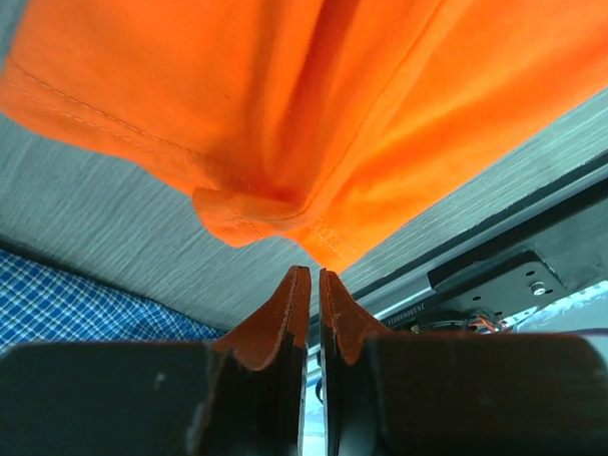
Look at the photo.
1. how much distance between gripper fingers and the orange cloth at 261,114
Roughly 6.1 cm
